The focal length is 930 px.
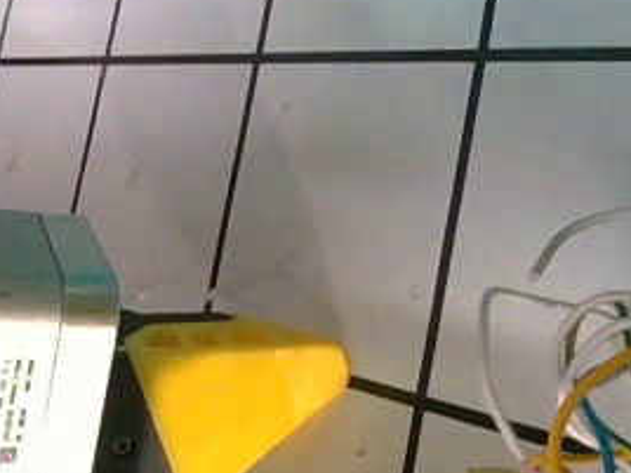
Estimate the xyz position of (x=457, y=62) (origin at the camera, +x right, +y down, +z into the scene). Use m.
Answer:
(0.042, -0.051, 0.269)

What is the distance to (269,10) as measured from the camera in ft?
1.101

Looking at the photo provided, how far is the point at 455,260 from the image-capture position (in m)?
0.260

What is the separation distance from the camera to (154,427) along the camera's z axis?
0.864 feet

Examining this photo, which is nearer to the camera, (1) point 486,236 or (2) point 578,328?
(2) point 578,328

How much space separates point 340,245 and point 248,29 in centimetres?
9.8

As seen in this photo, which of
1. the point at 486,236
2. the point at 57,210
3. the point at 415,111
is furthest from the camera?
the point at 57,210

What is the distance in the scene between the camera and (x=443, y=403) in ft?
0.841

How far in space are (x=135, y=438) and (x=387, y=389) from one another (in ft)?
0.230

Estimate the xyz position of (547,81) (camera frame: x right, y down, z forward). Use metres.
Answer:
(0.063, -0.042, 0.246)

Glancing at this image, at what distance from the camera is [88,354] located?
0.169 metres

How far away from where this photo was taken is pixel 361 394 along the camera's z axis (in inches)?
10.94

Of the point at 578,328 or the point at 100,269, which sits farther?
the point at 578,328

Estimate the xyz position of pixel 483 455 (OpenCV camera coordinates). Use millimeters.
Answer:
(45, 58, 245)

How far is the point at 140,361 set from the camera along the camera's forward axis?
255 millimetres

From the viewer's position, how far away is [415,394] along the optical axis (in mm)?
263

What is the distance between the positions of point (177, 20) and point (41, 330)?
0.767 feet

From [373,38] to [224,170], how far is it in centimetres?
7.7

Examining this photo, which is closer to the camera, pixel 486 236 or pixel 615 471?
pixel 615 471

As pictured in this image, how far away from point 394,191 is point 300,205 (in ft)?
0.132

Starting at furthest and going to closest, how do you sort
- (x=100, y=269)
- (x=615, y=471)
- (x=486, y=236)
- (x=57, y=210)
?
(x=57, y=210) → (x=486, y=236) → (x=615, y=471) → (x=100, y=269)

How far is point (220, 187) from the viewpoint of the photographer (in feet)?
1.114

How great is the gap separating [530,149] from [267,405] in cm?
10.5
